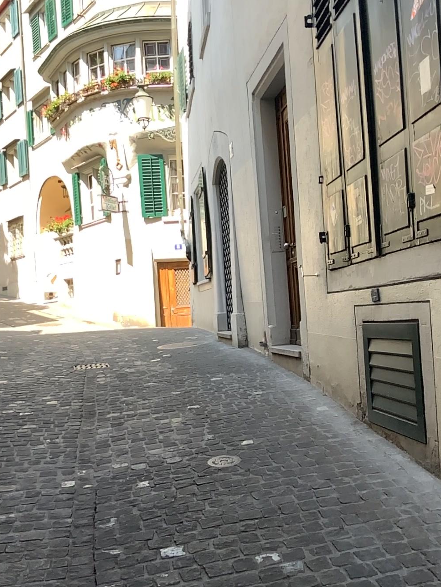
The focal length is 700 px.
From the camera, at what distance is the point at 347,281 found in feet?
15.1

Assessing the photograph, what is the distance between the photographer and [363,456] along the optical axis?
3.80 m

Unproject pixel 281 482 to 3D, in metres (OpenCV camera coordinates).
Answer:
(0.31, 0.96, 3.52)

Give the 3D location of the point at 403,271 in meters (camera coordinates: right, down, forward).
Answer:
(0.96, -0.12, 3.68)

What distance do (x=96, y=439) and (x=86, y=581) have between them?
191 centimetres

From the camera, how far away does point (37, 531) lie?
315cm

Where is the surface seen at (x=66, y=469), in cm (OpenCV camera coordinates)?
(-87, 100, 400)

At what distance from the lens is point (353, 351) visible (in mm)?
4599

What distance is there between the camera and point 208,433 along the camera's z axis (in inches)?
176

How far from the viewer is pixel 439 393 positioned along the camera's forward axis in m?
3.30

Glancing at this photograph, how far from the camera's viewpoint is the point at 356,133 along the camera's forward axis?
4173 millimetres

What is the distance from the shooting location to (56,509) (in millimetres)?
3409

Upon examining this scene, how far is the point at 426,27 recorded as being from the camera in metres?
3.18
